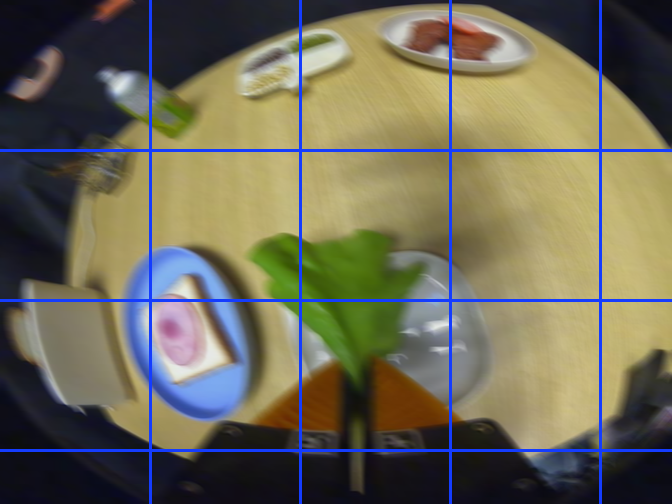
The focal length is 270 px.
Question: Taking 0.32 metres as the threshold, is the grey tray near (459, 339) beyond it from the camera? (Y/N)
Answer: N

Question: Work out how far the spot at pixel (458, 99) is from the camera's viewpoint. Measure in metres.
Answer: 0.212 metres

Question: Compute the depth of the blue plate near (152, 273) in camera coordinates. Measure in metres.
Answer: 0.271 metres

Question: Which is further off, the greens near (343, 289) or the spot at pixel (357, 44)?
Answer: The spot at pixel (357, 44)

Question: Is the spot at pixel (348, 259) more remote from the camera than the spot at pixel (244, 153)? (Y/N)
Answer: N

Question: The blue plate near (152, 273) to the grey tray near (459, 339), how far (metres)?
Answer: 0.325 metres

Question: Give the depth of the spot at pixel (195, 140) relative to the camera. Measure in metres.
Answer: 0.324 metres

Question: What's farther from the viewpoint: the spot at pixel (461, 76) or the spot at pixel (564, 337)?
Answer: The spot at pixel (461, 76)

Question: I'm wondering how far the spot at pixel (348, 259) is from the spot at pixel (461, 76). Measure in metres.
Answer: 0.261 metres

